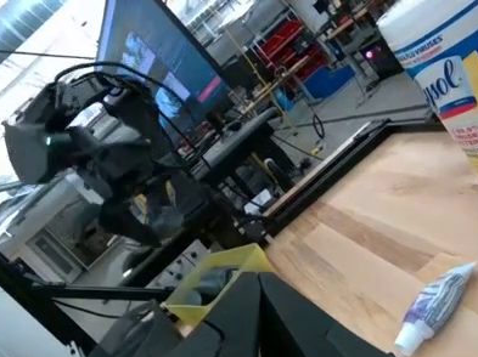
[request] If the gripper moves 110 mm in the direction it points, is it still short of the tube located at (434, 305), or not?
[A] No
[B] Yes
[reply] [B]
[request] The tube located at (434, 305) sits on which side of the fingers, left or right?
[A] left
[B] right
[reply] [B]
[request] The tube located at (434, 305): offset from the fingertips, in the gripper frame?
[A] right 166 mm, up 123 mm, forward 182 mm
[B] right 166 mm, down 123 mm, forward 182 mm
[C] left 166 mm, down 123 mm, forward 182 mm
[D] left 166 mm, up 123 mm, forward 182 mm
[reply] [B]
